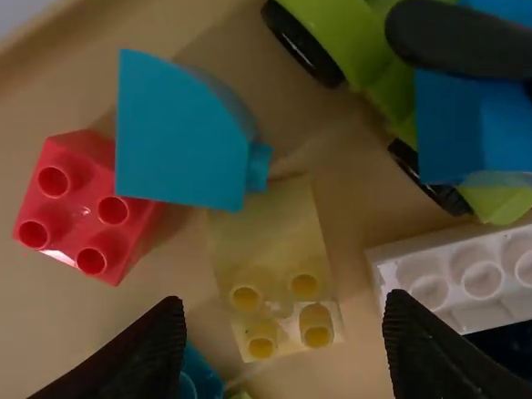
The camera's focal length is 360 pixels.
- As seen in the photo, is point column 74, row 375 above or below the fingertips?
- below
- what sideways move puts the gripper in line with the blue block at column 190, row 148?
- 2 centimetres left
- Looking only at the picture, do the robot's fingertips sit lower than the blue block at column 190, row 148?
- yes
